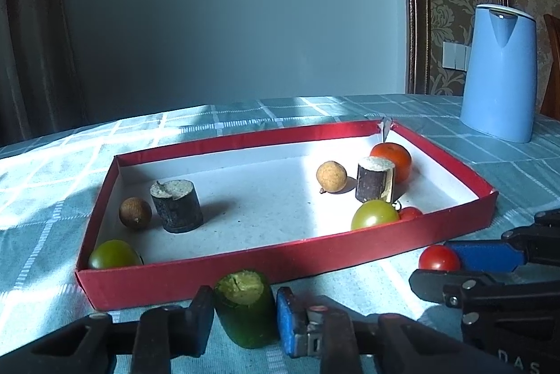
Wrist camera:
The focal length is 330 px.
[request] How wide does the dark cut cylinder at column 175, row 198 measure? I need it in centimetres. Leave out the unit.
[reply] 3.3
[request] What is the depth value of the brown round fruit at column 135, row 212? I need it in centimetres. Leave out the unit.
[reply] 24.9
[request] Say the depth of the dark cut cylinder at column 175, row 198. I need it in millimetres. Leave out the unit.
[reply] 240
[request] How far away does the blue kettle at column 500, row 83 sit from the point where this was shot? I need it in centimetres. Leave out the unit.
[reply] 39.6
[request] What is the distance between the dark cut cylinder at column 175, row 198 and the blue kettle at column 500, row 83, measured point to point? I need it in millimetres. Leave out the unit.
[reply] 532
